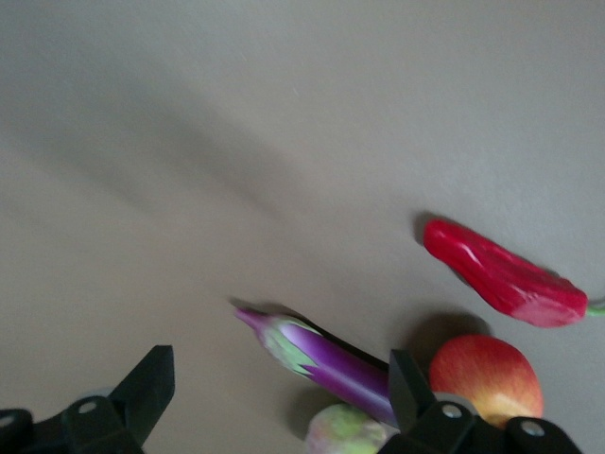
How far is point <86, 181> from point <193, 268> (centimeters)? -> 10.6
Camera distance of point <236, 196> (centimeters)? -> 28.2
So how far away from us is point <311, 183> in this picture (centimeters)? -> 27.7
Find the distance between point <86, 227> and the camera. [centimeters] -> 29.4
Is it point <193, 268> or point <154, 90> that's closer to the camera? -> point <154, 90>
